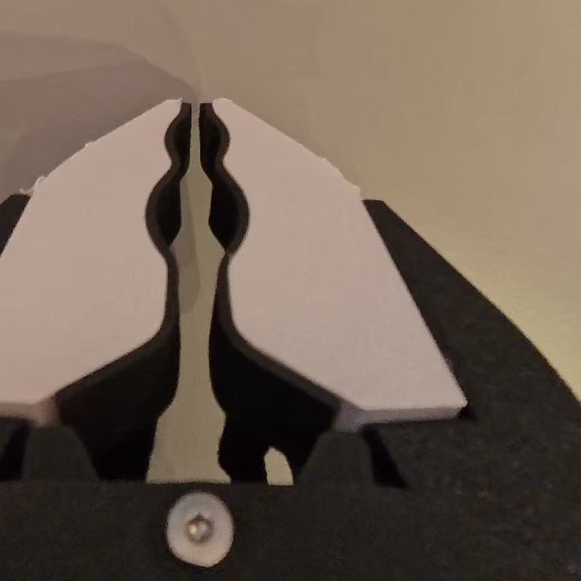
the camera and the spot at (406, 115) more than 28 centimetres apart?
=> No
